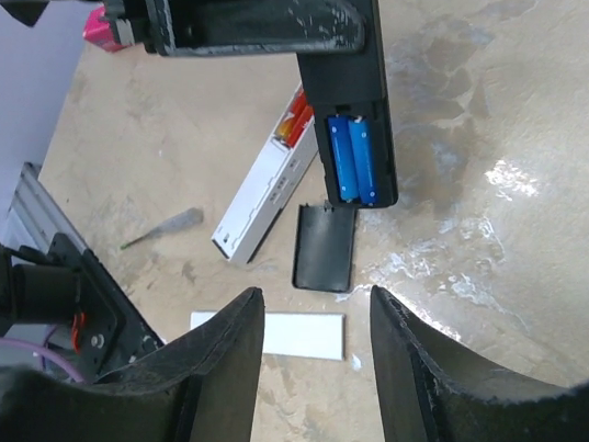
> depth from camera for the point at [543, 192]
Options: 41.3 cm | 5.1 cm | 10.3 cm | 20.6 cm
20.6 cm
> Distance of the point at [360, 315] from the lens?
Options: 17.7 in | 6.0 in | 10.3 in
10.3 in
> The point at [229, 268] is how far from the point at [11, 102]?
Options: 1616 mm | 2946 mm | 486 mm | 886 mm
486 mm
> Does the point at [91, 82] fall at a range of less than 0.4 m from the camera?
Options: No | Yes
No
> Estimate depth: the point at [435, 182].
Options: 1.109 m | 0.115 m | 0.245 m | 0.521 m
0.245 m
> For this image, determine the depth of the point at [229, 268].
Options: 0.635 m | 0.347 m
0.347 m
